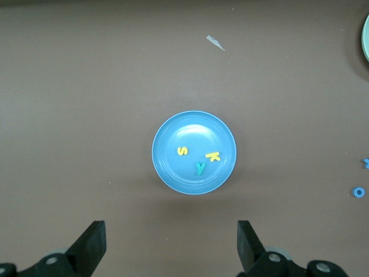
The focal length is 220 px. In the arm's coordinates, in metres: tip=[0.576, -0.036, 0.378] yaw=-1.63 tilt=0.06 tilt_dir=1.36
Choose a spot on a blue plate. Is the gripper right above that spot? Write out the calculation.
Blue plate: at (190, 130)
Going straight down, the gripper lands at: (191, 154)
Offset right in the picture ≈ -0.001 m
Offset up in the picture ≈ 0.059 m
Picture right, in the arm's axes = (cos(yaw), sin(yaw)) = (cos(-1.63), sin(-1.63)) = (-0.059, -0.998)
Picture up, in the arm's axes = (-sin(yaw), cos(yaw)) = (0.998, -0.059)
Move = offset right · picture right + offset up · picture up = -0.001 · (-0.059, -0.998) + 0.059 · (0.998, -0.059) = (0.059, -0.002) m
New position = tip + move = (0.576, -0.036) + (0.059, -0.002) = (0.635, -0.038) m
Distance to move = √(0.059² + (-0.002)²) = 0.059 m
Lined up (within 0.02 m)? 0.059 ≥ 0.02, so no
